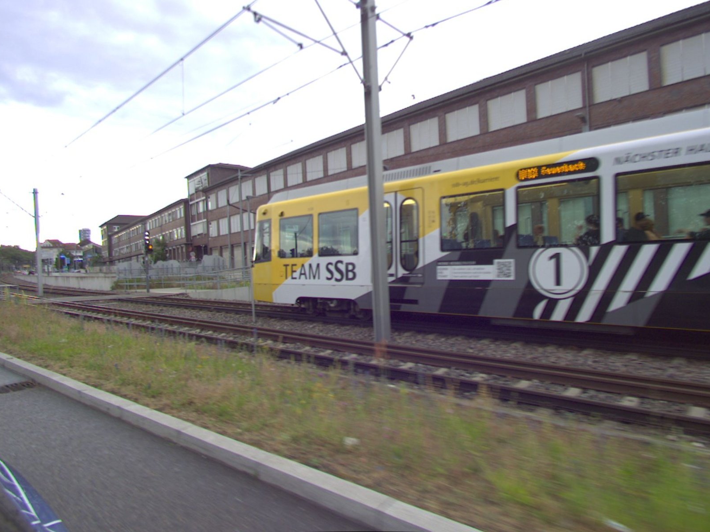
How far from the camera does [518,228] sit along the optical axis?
8364 millimetres

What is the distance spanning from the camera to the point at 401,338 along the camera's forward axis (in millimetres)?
10259

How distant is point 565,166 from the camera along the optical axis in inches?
304

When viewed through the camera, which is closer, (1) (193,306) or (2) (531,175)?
(2) (531,175)

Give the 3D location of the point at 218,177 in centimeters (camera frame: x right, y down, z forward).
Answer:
(-2362, -1486, 7721)

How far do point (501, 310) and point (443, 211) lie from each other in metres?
2.35

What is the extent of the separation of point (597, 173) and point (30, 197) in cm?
3680

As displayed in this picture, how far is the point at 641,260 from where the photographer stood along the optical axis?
6.94 metres

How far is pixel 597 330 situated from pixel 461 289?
261 centimetres

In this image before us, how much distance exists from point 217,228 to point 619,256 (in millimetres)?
70780

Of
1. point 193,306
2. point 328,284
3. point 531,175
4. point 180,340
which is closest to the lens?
point 531,175

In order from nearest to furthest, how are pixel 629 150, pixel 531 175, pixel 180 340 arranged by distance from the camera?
pixel 629 150
pixel 531 175
pixel 180 340

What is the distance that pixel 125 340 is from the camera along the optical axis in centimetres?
928

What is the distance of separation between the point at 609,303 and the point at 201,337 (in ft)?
31.0

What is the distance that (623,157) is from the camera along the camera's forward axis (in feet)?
23.5

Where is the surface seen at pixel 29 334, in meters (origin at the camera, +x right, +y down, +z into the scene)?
(-6.87, 1.40, 9.56)

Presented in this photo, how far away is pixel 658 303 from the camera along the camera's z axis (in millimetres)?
6815

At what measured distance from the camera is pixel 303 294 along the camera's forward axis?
12453mm

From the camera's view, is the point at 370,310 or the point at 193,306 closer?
the point at 370,310

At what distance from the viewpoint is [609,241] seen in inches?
286

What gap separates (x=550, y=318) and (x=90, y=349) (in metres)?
8.46

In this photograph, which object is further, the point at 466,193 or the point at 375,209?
the point at 375,209

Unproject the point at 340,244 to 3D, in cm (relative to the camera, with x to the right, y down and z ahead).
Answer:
(-43, -61, 1284)
